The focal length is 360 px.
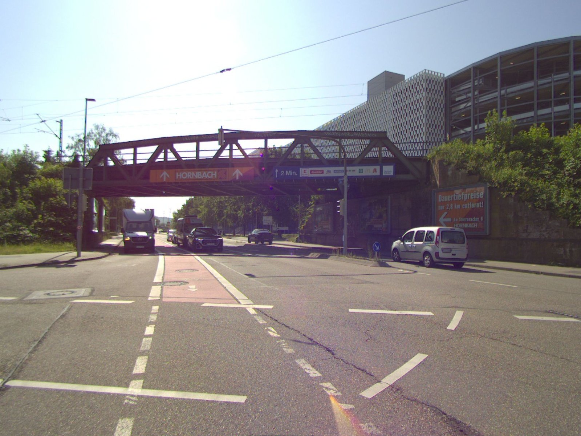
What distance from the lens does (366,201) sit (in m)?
30.0

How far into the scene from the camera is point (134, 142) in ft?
98.5

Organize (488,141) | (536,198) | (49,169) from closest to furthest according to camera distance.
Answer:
(536,198) < (488,141) < (49,169)

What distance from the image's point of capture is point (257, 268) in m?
13.6

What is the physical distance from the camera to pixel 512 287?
9.68m

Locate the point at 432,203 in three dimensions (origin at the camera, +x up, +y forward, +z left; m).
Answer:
(0.89, 23.39, -9.16)

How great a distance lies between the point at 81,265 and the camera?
14021mm

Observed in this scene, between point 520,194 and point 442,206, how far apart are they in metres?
4.65

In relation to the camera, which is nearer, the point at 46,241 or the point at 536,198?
the point at 536,198

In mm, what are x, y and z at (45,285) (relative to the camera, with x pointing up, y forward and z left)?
(-1722, 9277, 6471)

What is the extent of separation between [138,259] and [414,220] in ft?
59.7

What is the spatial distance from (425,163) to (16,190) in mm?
30194

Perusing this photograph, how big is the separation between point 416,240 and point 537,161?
1024 cm

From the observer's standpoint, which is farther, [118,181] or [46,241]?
[118,181]

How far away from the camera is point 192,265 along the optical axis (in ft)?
46.1

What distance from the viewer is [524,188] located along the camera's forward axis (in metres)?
18.8

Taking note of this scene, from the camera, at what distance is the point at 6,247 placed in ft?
61.8

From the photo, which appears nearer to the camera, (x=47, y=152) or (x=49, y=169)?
(x=49, y=169)

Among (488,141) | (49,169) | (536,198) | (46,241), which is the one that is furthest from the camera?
(49,169)

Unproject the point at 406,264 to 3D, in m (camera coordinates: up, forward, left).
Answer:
(-1.99, 16.11, -5.16)

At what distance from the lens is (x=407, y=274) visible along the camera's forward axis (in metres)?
12.1

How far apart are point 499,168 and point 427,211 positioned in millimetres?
5032

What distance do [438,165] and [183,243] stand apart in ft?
68.6
